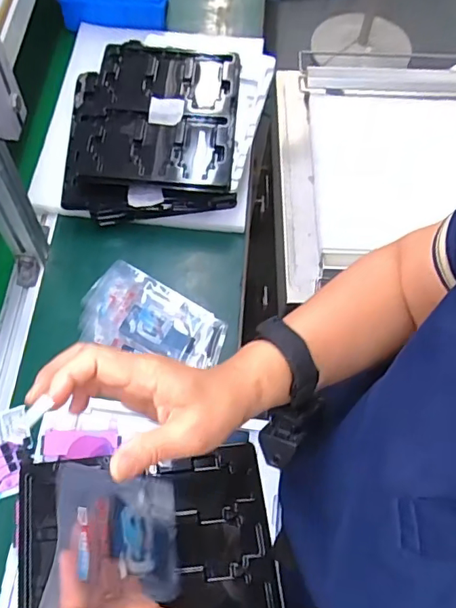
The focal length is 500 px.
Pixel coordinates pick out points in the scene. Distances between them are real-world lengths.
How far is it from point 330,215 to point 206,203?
488mm

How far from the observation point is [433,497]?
0.841 feet

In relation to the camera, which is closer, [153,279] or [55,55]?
[153,279]

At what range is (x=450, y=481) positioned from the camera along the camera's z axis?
0.252m

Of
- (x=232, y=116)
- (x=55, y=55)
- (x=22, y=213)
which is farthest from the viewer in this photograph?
(x=55, y=55)

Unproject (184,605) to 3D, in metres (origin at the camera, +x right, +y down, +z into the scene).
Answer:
(-0.065, 0.436, 0.664)

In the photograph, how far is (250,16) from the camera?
1075mm

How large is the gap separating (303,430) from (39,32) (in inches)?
35.62

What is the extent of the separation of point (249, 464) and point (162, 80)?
2.012 feet

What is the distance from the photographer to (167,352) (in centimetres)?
65.5

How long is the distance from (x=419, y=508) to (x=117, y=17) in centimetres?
96.9

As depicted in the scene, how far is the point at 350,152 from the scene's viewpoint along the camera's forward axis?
107.3 cm

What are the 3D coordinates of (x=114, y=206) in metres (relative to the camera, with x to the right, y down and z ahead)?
(-0.175, -0.134, 0.751)

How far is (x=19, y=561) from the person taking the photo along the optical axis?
1.654 ft

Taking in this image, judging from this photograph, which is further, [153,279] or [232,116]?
[232,116]

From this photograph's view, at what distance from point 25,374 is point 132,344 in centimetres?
20.9

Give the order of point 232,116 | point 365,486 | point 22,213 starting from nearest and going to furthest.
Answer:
1. point 365,486
2. point 22,213
3. point 232,116

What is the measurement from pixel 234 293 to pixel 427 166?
584mm

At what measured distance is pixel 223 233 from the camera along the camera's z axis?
796 mm

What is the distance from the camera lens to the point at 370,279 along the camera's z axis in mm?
425

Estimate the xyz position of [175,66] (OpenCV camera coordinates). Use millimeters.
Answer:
(-94, -366, 851)

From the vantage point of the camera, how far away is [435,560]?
24.4 cm
